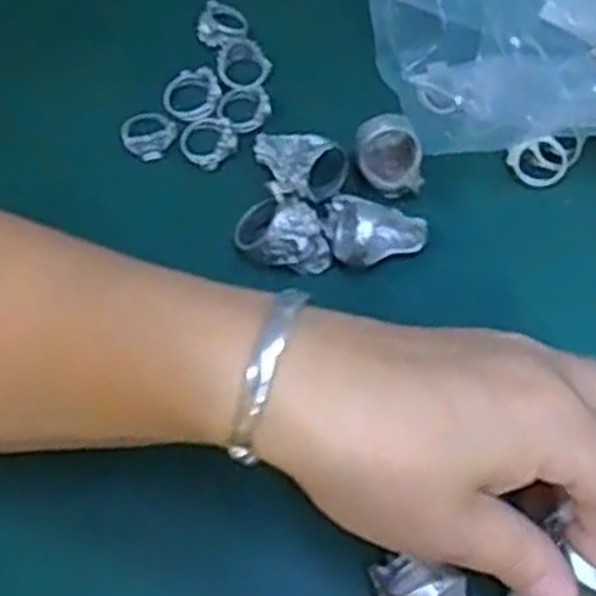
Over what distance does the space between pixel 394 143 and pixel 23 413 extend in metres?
0.179

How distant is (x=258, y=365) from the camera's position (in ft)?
0.817

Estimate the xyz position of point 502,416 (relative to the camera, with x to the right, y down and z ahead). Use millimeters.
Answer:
(54, 31, 240)

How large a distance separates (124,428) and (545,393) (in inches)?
4.78

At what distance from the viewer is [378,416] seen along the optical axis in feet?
0.789

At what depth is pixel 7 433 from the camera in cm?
28.4

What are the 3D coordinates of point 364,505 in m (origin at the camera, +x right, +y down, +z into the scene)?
(0.018, 0.055, 0.244)

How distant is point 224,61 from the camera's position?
400 millimetres

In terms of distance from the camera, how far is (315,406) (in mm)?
243

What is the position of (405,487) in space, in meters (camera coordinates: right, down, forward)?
(0.028, 0.050, 0.240)

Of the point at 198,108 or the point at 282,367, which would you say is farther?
the point at 198,108

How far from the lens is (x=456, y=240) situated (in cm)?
36.4

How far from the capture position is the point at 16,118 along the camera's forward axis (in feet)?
1.444

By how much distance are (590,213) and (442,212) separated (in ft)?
0.208

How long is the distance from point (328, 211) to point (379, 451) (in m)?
0.139

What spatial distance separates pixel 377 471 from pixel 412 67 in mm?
189

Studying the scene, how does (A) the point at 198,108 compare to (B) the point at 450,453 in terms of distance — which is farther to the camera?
(A) the point at 198,108

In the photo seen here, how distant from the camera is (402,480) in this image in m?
0.240

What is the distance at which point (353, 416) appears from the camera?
24.1cm
